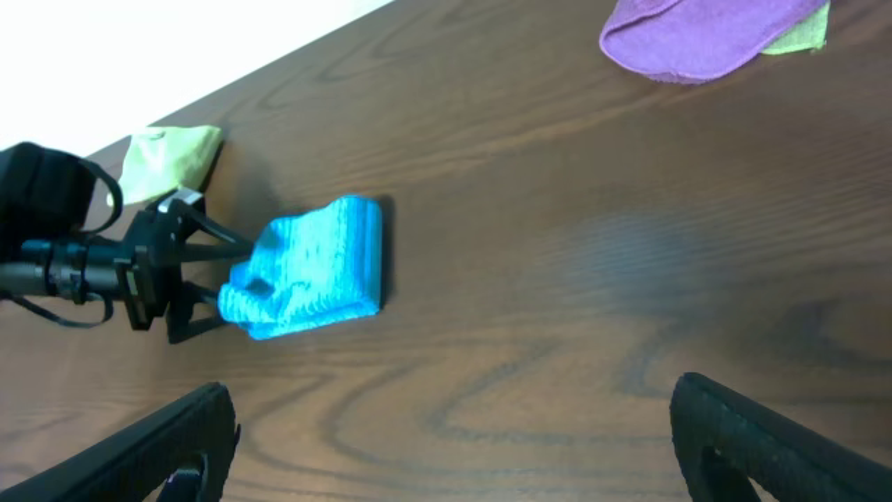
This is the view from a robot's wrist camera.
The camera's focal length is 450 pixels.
Can I get the width of the blue cloth?
14.2 centimeters
Depth to the blue cloth, please.
39.0 centimeters
